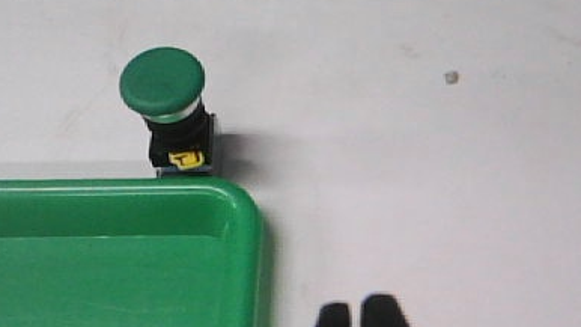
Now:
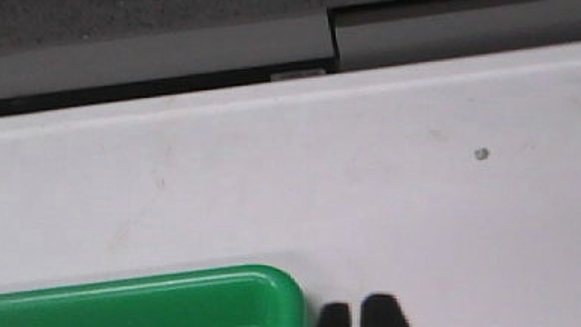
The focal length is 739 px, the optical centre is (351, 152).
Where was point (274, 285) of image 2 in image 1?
[233, 203]
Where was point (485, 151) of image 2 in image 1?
[455, 75]
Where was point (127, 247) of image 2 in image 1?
[76, 139]
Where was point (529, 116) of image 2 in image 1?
[500, 44]
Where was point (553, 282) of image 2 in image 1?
[503, 222]
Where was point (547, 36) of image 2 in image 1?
out of view
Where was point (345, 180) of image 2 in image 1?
[308, 91]
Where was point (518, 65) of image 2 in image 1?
out of view
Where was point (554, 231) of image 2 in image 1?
[510, 170]
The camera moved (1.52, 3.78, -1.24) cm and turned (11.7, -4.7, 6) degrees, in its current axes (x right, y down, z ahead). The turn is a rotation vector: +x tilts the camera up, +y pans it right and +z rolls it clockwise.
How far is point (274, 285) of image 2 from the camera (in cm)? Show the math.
Match in image 1: (233, 203)
Lens distortion: small
Corrected for the turn = (233, 203) rotated by (-11.7, 4.7, -6) degrees = (306, 367)
Disparity in y = 367 − 285 = 82 px
Pixels from centre = 367 − 152 = 215 px
Depth = (focal length × move down − pixels from centre × move ahead) / disparity = (739 × 3.78 − 215 × (-1.24)) / 82 = (2793.42 − (-266.6)) / 82 = 3060.02 / 82 = 37.3 cm
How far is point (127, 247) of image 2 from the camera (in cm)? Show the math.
Match in image 1: (76, 139)
Lens distortion: small
Corrected for the turn = (76, 139) rotated by (-11.7, 4.7, -6) degrees = (146, 315)
Disparity in y = 315 − 247 = 68 px
Pixels from centre = 315 − 152 = 163 px
Depth = (focal length × move down − pixels from centre × move ahead) / disparity = (739 × 3.78 − 163 × (-1.24)) / 68 = (2793.42 − (-202.12)) / 68 = 2995.54 / 68 = 44.1 cm
